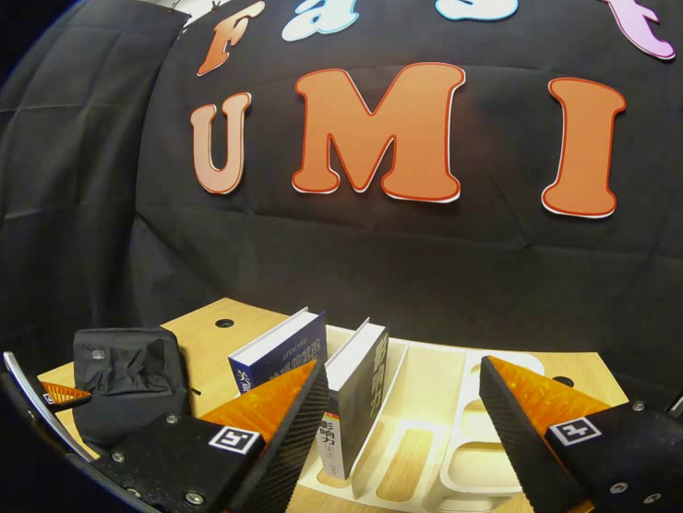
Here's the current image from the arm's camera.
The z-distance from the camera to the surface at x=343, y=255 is 66.3cm.
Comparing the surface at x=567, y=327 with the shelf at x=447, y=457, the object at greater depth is the surface at x=567, y=327.
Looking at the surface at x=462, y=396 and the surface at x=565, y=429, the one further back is the surface at x=462, y=396.
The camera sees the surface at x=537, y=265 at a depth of 47.5cm.
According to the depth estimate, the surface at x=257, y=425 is 9.2cm from the camera.
